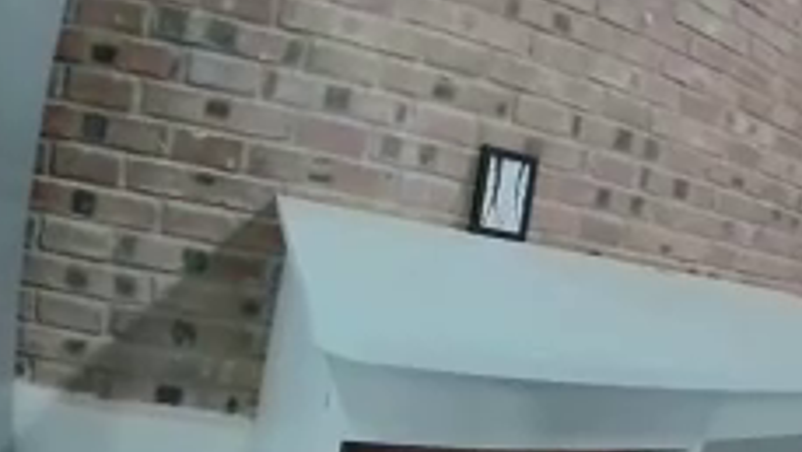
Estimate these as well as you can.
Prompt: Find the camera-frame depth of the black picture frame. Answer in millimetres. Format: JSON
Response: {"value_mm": 891}

